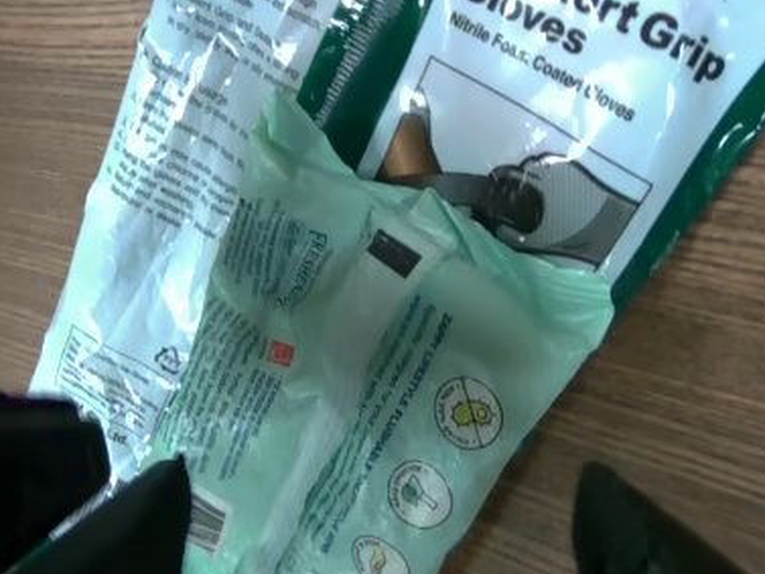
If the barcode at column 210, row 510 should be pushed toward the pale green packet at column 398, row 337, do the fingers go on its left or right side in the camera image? left
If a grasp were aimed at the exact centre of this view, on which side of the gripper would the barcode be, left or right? left
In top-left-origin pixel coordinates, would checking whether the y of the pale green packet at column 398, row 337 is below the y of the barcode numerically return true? yes
